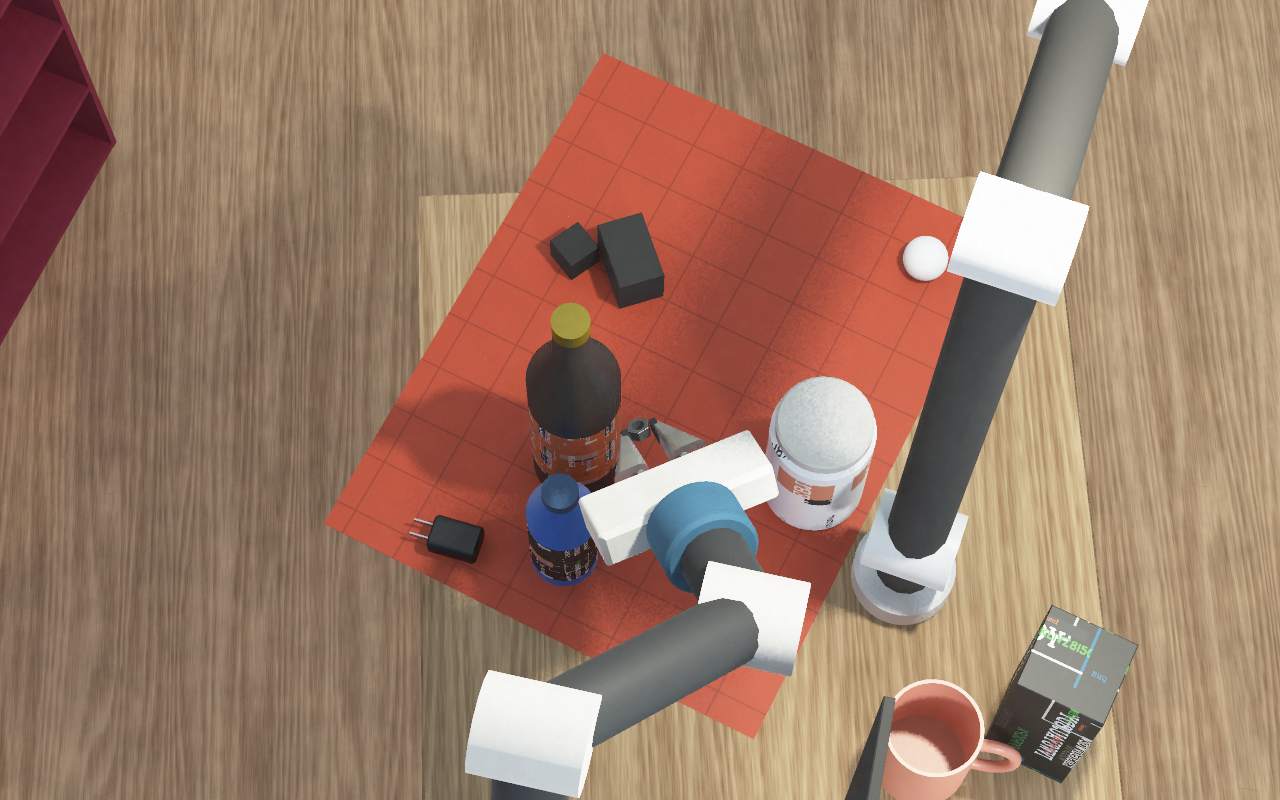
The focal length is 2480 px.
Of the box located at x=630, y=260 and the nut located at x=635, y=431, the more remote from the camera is the box.
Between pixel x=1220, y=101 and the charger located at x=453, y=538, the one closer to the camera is the charger located at x=453, y=538.
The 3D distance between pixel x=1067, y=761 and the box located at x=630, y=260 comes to 57 cm.
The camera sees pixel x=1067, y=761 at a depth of 198 cm.
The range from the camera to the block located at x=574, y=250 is 218 cm.
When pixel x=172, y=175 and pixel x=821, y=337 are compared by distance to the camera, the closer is pixel x=821, y=337.
